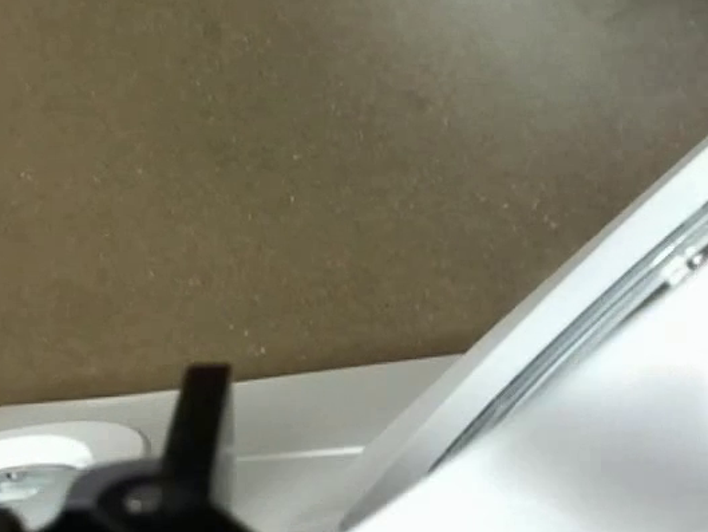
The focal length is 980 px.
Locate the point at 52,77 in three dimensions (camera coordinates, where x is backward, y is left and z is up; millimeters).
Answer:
(-1208, 373, 234)

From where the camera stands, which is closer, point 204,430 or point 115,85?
point 204,430

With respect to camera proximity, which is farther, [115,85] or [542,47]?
[115,85]

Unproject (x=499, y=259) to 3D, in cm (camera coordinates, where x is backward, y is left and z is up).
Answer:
(-102.9, -15.1, 0.7)

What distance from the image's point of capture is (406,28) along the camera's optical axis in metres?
1.024

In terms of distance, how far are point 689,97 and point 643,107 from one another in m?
0.042

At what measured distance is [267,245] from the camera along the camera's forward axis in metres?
1.137

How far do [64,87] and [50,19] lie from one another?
0.272ft

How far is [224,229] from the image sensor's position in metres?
1.156

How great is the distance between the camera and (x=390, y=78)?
40.96 inches

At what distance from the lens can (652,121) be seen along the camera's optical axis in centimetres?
94.9

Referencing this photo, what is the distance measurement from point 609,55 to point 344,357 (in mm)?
434

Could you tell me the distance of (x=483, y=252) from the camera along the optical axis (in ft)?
3.399

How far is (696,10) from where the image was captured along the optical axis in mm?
916

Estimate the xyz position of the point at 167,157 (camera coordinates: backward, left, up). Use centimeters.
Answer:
(-116.5, 22.2, 12.9)

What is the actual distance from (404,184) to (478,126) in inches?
3.96

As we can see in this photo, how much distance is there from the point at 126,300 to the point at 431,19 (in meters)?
0.519

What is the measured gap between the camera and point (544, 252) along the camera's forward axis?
1010 millimetres

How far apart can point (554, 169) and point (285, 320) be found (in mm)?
358

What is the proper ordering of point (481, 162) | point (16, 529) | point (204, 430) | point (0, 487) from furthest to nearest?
point (481, 162) > point (0, 487) > point (204, 430) > point (16, 529)

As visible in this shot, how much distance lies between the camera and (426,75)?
3.361 feet

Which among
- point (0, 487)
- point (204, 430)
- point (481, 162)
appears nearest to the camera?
point (204, 430)
